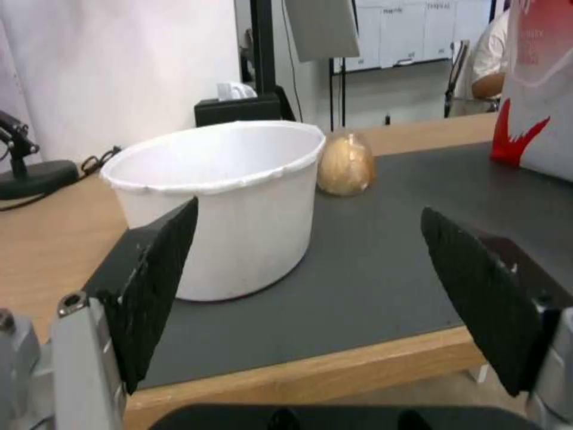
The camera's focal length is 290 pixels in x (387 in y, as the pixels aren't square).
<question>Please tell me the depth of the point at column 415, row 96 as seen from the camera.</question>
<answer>I'd estimate 3251 mm.</answer>
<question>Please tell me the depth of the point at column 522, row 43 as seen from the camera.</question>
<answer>I'd estimate 392 mm.</answer>
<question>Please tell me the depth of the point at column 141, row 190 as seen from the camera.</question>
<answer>I'd estimate 237 mm.</answer>
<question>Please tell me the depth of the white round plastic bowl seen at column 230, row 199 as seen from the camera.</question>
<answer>I'd estimate 240 mm.</answer>
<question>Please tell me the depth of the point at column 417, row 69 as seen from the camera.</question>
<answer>I'd estimate 3163 mm.</answer>
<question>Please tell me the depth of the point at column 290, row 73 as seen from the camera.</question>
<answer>I'd estimate 3018 mm.</answer>
